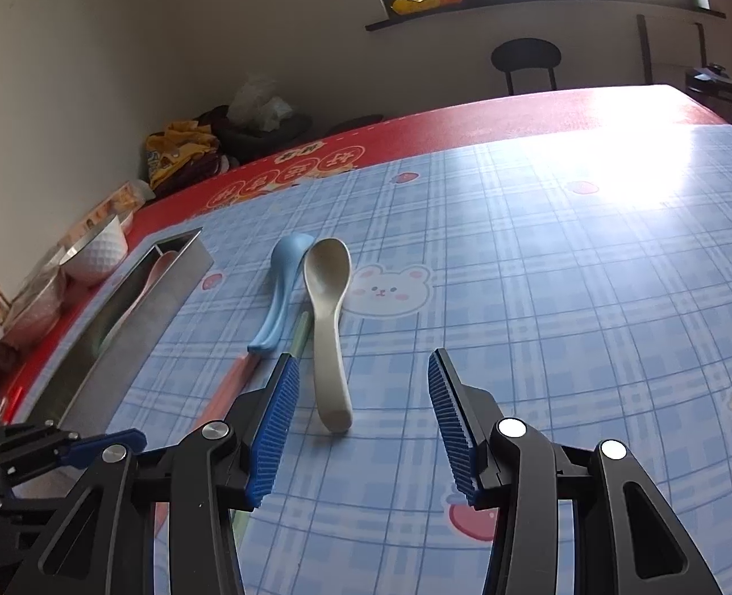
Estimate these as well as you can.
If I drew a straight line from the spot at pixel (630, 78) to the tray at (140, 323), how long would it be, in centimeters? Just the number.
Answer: 155.8
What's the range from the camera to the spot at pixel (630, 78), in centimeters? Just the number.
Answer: 83.2
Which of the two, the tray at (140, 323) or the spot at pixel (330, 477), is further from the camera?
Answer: tray at (140, 323)
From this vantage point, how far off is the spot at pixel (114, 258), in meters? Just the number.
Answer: 0.489
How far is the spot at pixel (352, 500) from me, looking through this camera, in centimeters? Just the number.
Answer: 13.5
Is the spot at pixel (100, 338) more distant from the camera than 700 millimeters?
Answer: No.
